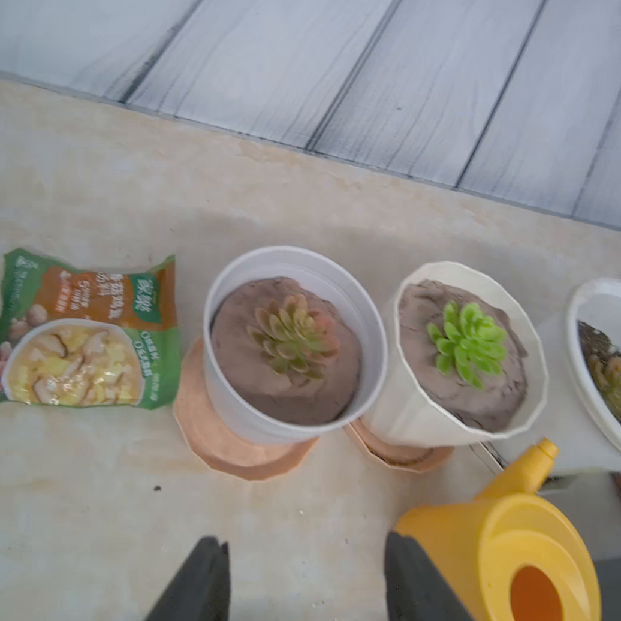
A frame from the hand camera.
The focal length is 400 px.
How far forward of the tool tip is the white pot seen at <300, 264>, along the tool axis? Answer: 23.4 centimetres
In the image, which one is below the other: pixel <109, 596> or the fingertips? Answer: Pixel <109, 596>
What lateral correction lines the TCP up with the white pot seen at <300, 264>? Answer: Right 0.4 centimetres
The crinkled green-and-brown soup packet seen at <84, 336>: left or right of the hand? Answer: Left
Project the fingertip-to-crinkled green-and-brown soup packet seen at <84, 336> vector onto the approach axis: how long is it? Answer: 22.5 centimetres
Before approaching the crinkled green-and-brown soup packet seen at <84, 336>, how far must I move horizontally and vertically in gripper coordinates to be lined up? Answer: Left 17.3 centimetres, down 7.2 centimetres
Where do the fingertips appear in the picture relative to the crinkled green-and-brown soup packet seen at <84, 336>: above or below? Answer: Below
